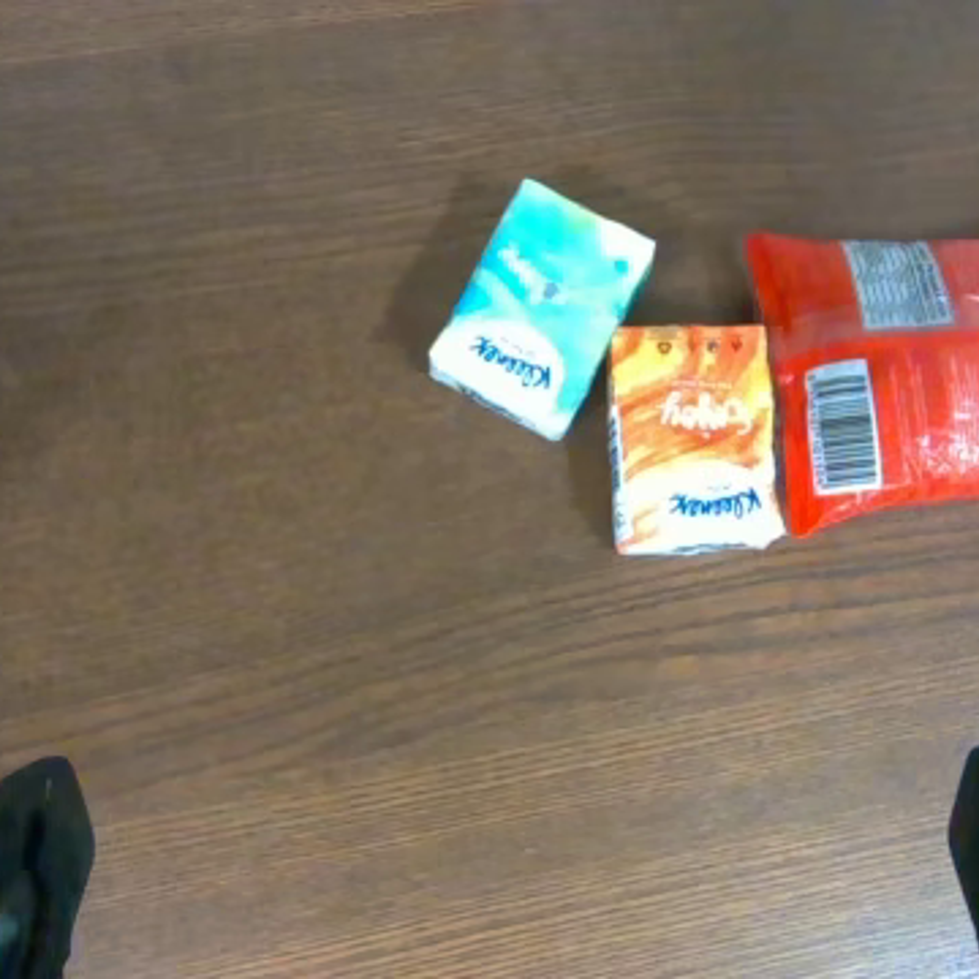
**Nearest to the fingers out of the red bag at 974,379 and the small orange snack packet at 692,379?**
the small orange snack packet

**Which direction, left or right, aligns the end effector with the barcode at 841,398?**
right

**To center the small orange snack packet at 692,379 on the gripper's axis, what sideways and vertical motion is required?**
right by 55 mm, down by 24 mm

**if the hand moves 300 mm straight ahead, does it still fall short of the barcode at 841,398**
no

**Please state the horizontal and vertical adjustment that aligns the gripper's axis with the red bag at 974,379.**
right by 150 mm, down by 24 mm

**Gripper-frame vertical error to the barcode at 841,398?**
down by 29 mm

